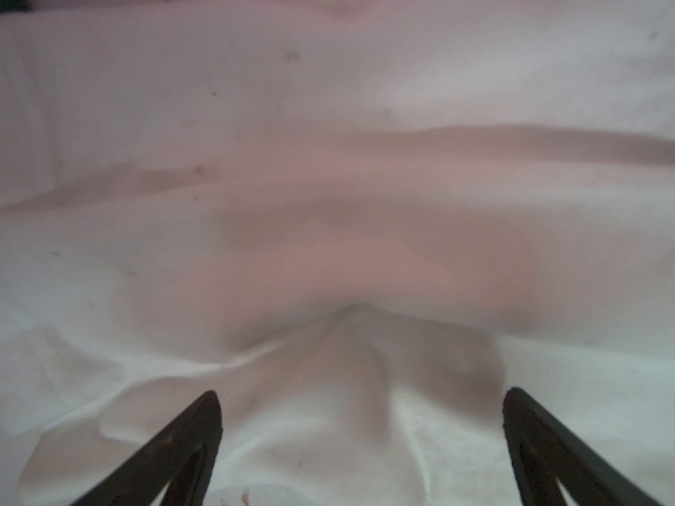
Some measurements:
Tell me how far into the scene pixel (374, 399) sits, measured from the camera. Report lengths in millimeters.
Looks like 114 mm.
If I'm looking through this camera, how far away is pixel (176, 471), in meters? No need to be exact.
Approximately 0.08 m.
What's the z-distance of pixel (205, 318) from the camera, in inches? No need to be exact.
Roughly 5 in from the viewpoint.
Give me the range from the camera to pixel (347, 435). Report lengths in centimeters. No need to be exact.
I'd estimate 12 cm.
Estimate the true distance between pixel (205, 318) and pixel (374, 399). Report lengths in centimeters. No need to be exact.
Around 8 cm, point to point.
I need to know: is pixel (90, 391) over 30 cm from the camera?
No.
